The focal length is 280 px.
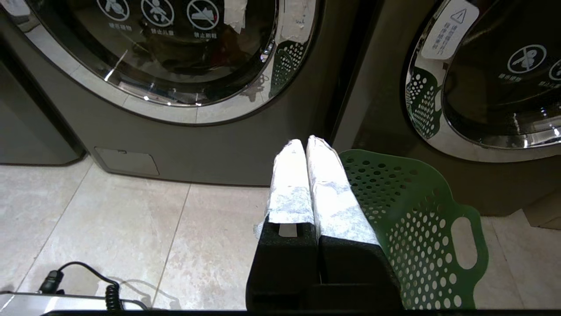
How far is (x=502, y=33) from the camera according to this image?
1.474 feet

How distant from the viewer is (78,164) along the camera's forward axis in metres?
0.910

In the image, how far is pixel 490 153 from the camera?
2.132ft

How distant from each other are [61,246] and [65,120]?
1.111 ft

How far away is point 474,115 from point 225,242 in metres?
0.690

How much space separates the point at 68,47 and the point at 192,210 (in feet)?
1.669

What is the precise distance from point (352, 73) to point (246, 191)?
19.63 inches

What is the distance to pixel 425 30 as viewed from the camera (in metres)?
0.453

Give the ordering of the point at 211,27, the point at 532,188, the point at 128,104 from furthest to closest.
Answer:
the point at 532,188 > the point at 128,104 > the point at 211,27

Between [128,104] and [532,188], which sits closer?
[128,104]

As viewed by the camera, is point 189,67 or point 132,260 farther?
point 132,260

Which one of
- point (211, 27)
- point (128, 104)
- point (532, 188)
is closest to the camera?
point (211, 27)

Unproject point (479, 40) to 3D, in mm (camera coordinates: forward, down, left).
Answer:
(459, -193, -321)

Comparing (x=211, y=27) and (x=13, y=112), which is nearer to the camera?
(x=211, y=27)

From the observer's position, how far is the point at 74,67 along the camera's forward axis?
0.557 meters

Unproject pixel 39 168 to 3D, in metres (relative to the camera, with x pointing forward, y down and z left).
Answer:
(0.888, 0.030, 0.765)

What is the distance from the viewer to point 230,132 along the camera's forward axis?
708 millimetres

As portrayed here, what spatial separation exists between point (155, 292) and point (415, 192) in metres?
0.699

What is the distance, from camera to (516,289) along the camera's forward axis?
806 mm

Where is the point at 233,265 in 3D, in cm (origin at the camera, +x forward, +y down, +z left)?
(77.4, 29.0, 13.3)

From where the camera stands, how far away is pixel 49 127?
77.3 centimetres

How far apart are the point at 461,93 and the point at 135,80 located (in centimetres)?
65.9

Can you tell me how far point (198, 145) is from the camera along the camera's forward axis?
75.1cm
